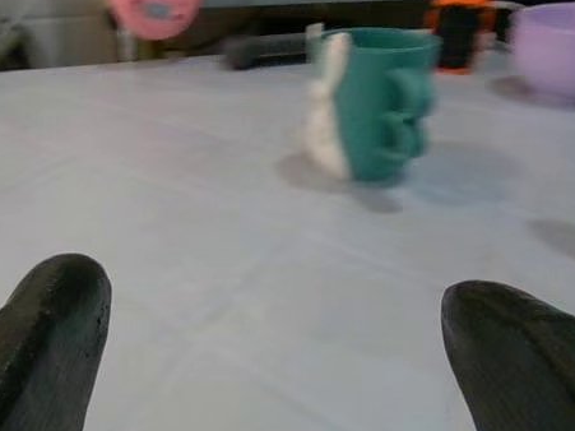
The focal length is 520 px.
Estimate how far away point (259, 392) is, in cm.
21.3
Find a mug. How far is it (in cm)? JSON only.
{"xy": [371, 83], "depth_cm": 30.8}
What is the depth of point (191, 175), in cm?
38.8
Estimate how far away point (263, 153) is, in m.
0.419
